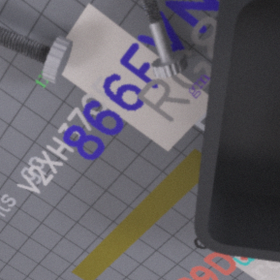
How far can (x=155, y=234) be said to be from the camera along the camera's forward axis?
0.25 metres

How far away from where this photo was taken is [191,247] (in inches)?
9.96

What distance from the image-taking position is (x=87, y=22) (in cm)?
19.9

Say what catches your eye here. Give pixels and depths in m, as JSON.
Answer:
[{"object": "bolt", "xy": [159, 30], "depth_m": 0.186}]

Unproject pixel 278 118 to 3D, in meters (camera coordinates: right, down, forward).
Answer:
(0.058, -0.009, 0.201)

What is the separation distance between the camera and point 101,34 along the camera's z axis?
0.20 meters

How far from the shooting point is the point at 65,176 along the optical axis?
0.796 feet

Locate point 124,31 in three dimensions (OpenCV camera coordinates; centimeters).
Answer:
(-0.6, -4.5, 19.9)

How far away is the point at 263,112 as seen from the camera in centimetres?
20.1

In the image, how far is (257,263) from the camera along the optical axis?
9.88 inches

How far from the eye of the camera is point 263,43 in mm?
186
